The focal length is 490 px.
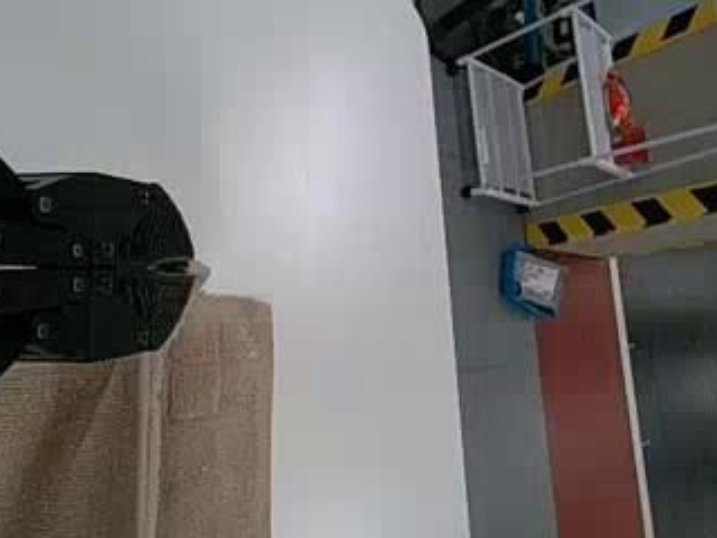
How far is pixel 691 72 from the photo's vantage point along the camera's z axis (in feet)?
5.381

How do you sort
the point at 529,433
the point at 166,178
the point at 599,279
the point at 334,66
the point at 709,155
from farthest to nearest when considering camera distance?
the point at 599,279 > the point at 529,433 > the point at 709,155 > the point at 334,66 > the point at 166,178

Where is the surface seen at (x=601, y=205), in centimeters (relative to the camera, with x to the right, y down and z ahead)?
(92.2, -24.3, 184.1)

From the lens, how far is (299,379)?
0.330 m

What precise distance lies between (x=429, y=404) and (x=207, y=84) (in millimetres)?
296

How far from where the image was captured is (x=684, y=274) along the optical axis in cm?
347.3

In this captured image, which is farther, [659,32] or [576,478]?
[576,478]

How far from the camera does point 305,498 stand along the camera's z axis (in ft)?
1.048

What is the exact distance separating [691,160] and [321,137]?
63.76 inches

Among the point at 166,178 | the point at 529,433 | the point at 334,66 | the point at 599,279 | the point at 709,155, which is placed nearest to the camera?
the point at 166,178

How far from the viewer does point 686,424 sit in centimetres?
306.1

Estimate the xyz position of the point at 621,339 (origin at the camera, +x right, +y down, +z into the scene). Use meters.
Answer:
(1.416, 0.380, 2.614)

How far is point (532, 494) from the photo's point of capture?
6.115ft

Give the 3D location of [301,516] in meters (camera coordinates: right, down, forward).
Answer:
(-0.037, 0.161, 0.315)

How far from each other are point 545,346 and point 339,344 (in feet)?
6.359

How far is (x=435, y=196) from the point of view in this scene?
44.6 centimetres

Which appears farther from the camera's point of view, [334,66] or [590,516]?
[590,516]

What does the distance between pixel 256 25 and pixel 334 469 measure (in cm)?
32.4

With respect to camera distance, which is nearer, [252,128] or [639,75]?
[252,128]

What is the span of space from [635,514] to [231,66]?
2.888 metres

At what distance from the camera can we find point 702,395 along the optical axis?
3.330 m

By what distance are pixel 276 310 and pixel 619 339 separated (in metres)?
2.721

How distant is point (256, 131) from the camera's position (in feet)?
1.113
